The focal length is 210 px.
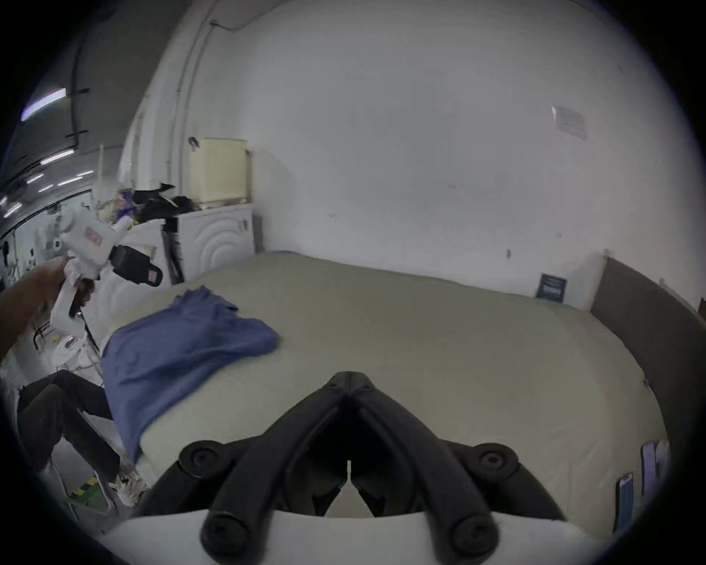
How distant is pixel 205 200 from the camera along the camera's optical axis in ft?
3.46

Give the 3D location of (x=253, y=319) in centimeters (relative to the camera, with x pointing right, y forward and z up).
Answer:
(-29.0, 55.7, -10.5)

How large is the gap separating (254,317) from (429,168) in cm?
98.4

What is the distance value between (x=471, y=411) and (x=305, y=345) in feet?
1.33

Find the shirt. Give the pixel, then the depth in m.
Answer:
[179,343], 0.417 m

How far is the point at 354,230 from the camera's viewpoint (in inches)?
45.42

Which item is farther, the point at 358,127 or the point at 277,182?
the point at 277,182

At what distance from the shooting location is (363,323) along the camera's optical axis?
60.8 cm

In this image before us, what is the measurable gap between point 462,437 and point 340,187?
1.19 metres

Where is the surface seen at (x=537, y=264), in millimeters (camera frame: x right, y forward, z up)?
(914, 769, 92)

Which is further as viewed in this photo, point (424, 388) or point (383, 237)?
point (383, 237)

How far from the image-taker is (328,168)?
109.9 centimetres

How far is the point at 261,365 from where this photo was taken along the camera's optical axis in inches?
16.72

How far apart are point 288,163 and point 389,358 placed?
4.308ft

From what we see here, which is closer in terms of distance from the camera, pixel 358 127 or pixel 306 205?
pixel 358 127

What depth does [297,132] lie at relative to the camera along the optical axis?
43.07 inches

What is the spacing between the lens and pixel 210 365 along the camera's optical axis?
38.4 centimetres

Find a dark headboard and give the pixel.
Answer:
(642,305)

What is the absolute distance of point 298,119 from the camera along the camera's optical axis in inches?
41.65
